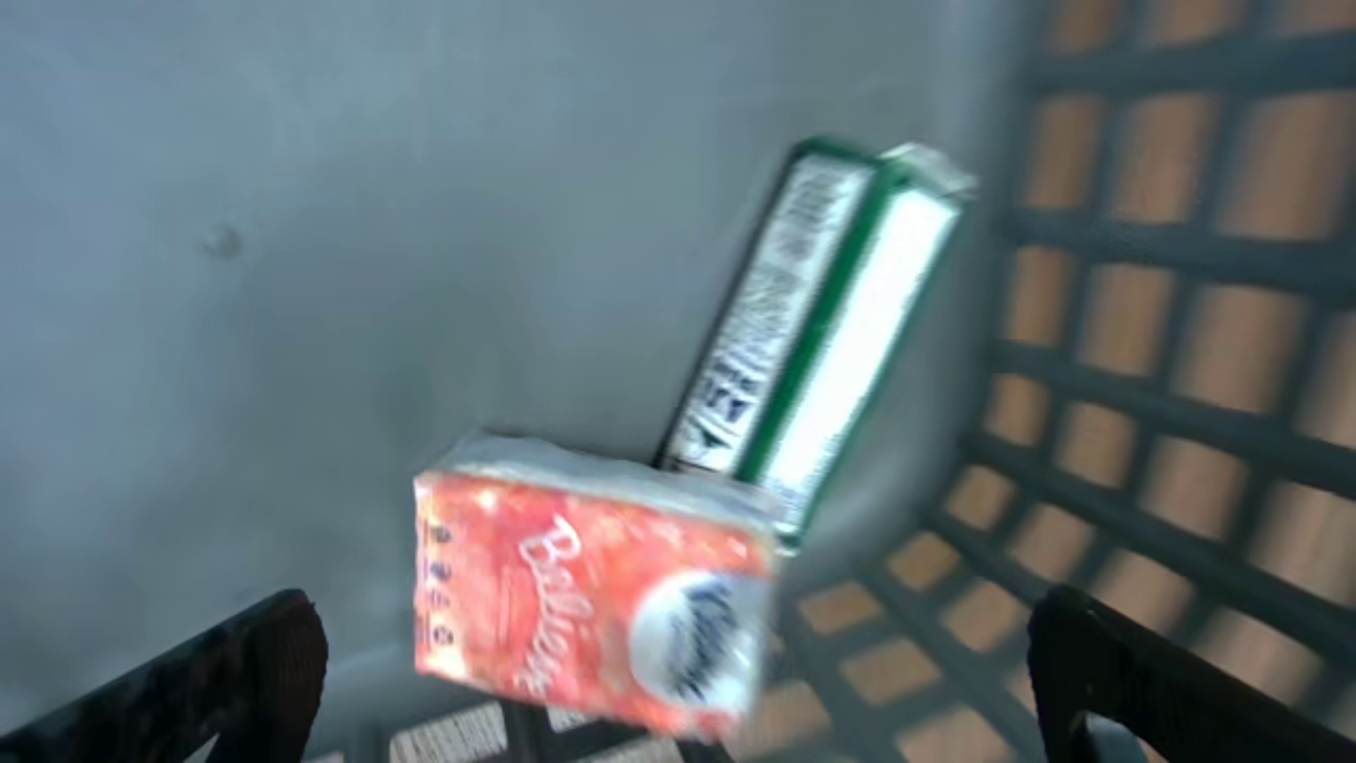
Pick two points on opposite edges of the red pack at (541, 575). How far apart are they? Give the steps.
Physical size ≈ 6.8 cm
Endpoints: (420, 550), (765, 623)
Size in pixels = √((765 - 420)² + (623 - 550)²) = 353 px
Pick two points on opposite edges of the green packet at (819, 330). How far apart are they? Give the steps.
Physical size ≈ 4.0 cm
Endpoints: (736, 290), (887, 363)
Size in pixels = √((887 - 736)² + (363 - 290)²) = 168 px
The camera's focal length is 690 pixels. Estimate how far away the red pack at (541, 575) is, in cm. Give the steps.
Distance = focal length × physical size / size in pixels = 690 × 6.8 / 353 = 13.3 cm
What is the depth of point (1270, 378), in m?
0.133
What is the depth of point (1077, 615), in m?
0.084
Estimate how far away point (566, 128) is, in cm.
14.3
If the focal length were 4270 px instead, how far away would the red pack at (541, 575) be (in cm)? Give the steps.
Distance = focal length × physical size / size in pixels = 4270 × 6.8 / 353 = 82.3 cm
